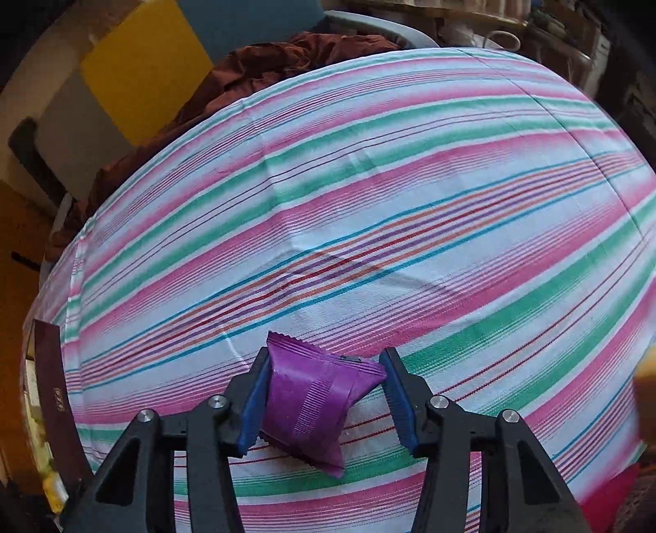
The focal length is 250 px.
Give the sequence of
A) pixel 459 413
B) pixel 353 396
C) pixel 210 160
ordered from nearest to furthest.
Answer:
pixel 459 413 < pixel 353 396 < pixel 210 160

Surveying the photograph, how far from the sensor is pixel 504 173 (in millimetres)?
142

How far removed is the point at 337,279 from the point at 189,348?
0.109m

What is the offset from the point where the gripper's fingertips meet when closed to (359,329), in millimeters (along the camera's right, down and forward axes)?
(16, -14, 2)

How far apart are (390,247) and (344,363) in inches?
2.89

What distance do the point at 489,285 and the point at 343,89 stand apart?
23.7 cm

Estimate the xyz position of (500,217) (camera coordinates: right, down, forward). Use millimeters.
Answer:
(116, -46, 133)

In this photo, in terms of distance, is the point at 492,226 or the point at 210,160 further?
the point at 210,160

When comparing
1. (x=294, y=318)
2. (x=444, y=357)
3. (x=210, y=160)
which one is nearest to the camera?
(x=444, y=357)

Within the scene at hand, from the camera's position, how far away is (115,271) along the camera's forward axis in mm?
193

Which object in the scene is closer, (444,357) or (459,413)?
(459,413)

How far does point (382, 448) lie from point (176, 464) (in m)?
0.141

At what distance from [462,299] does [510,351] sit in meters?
0.041

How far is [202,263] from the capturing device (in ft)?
0.550

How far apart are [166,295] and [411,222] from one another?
18.2cm

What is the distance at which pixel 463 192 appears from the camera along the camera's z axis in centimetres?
14.4

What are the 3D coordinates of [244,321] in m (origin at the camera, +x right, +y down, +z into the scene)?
(-0.049, 0.021, 0.146)

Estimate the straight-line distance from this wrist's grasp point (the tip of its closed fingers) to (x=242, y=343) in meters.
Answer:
0.052

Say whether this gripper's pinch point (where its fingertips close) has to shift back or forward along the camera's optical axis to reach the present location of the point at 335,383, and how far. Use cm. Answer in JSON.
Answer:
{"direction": "back", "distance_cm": 3.5}

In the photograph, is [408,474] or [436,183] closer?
[408,474]

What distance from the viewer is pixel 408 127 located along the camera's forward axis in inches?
6.81

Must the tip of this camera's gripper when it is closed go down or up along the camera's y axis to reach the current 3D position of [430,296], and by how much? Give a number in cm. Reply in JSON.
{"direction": "up", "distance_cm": 3.1}

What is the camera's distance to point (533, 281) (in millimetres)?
115

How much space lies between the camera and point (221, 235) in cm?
17.2

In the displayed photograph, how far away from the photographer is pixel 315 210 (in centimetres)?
16.1

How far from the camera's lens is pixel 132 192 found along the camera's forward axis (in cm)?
23.3

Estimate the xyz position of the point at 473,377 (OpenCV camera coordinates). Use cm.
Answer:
(7.6, 4.7, 10.8)
